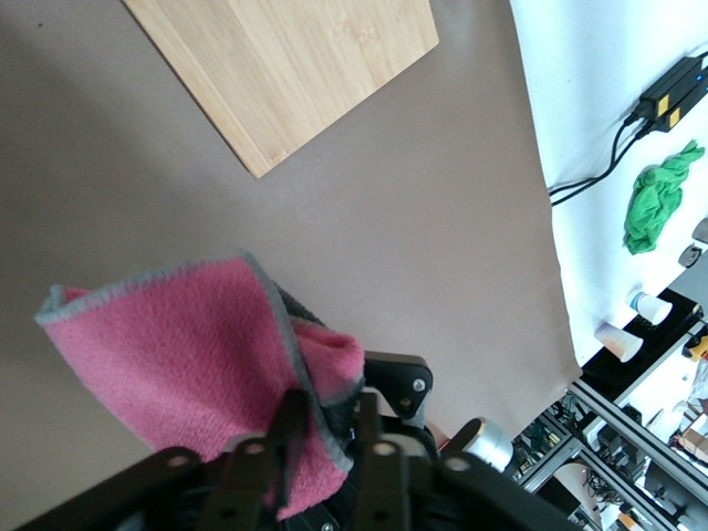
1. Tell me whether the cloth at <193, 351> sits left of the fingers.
yes
